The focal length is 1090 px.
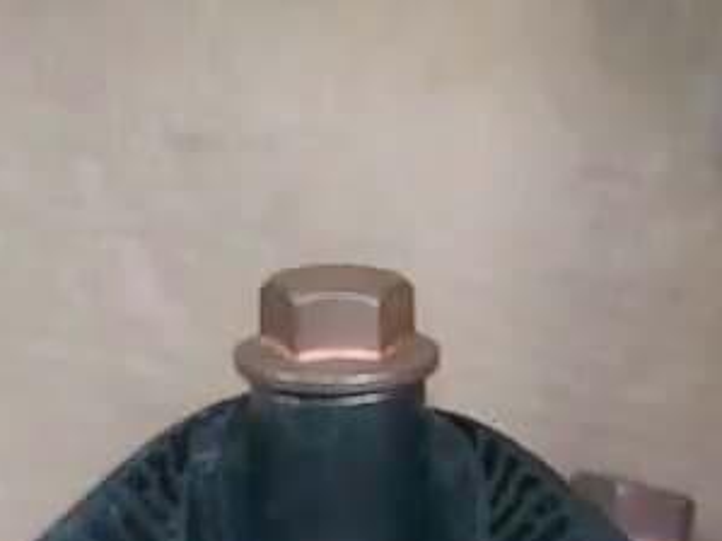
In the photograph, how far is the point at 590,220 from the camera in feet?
0.551

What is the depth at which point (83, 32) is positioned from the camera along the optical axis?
0.195 meters

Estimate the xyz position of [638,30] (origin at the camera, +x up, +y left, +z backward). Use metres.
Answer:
(0.039, -0.045, -0.173)

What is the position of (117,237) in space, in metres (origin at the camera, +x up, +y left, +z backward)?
(0.005, 0.040, -0.184)

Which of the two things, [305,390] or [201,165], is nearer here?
[305,390]

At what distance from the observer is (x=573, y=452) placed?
161 millimetres

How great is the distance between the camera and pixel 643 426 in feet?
0.523

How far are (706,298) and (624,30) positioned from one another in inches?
1.82

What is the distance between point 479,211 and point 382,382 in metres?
0.064

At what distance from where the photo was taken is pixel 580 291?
166mm

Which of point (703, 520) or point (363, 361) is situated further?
point (703, 520)

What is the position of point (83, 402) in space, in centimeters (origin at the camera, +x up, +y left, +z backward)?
(-2.1, 4.3, -17.9)

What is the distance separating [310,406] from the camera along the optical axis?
11.4cm

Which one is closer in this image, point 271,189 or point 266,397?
point 266,397

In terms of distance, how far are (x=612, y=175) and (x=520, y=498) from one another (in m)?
0.073

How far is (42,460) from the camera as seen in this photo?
17.8 centimetres

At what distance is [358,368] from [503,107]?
0.246 feet

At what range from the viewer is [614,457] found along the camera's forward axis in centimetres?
15.9

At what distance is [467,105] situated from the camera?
0.177 metres

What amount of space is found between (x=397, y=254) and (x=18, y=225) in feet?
0.211
